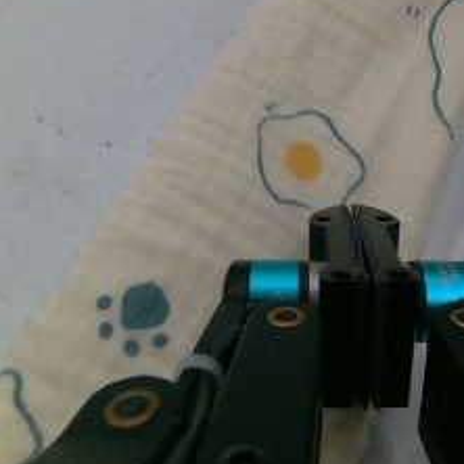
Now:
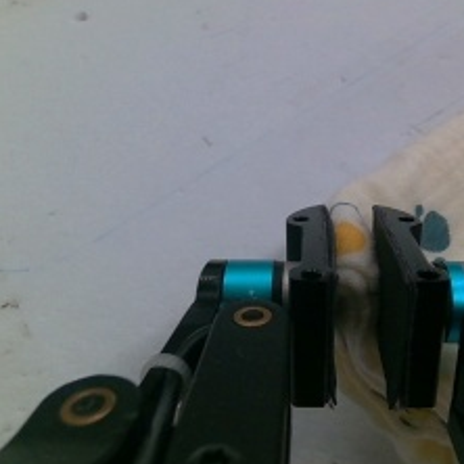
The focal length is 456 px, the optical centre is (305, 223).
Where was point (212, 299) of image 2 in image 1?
on the gripper
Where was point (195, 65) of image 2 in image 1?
out of view
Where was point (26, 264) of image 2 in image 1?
out of view
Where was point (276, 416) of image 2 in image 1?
on the gripper
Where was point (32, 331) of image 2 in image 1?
out of view
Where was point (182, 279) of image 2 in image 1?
out of view
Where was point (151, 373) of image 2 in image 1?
on the gripper
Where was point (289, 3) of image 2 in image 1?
out of view
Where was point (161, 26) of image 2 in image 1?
out of view
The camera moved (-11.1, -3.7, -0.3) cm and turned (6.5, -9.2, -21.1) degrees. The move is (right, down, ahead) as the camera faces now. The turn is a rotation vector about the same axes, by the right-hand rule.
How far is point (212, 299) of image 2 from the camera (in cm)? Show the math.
Same point in image 1: it moves with the camera, so can't triangulate
Estimated depth ≈ 8.3 cm
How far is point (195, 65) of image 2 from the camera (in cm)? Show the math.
Same point in image 1: out of view, so can't triangulate
Estimated depth ≈ 19.7 cm
